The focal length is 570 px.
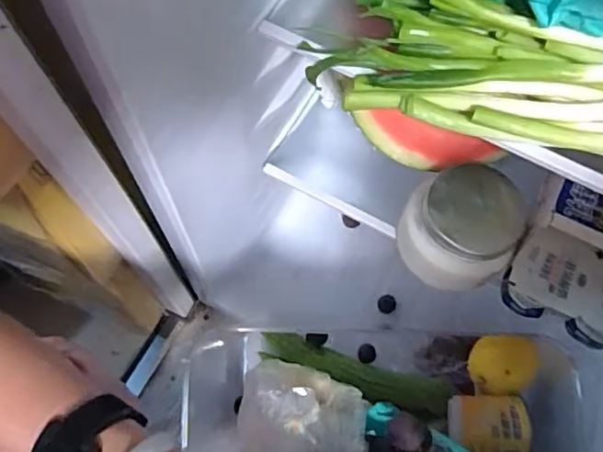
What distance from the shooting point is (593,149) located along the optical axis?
34.4cm

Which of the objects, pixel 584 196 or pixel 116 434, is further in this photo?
pixel 584 196

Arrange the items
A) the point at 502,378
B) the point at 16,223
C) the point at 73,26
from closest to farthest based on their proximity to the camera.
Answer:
the point at 73,26 < the point at 16,223 < the point at 502,378

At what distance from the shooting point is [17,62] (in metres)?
0.284

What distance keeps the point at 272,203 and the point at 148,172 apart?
1.003 ft

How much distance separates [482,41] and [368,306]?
1.423 ft

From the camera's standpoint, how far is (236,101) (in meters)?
0.430

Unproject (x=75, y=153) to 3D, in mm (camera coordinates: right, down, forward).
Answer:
(-142, -45, 359)

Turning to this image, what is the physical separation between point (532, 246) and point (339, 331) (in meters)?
0.297

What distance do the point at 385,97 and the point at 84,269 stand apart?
1.036 feet

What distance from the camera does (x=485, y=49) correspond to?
346 millimetres

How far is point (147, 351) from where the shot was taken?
30.30 inches

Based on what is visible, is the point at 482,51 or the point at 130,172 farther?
the point at 130,172

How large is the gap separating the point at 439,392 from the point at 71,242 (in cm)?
39.5

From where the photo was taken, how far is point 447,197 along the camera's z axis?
1.530 feet

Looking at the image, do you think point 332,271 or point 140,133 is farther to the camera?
point 332,271

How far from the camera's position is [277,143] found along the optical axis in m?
0.571

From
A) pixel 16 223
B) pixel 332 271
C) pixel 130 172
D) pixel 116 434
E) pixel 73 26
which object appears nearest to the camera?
pixel 73 26

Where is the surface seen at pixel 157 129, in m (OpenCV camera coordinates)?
(-0.093, -0.062, 0.367)

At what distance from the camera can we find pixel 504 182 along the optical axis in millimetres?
483

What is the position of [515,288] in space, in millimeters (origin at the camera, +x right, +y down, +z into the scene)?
(175, 51, 467)

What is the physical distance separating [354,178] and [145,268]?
30.0cm

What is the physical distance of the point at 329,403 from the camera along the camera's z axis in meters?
0.430
